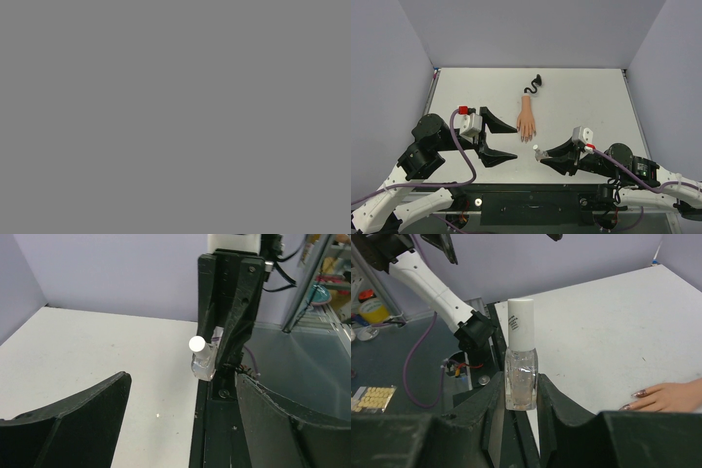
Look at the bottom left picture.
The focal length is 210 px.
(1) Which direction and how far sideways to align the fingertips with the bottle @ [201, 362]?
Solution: Roughly 17 millimeters to the right.
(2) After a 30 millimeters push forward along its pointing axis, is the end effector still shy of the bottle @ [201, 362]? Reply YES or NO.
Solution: YES
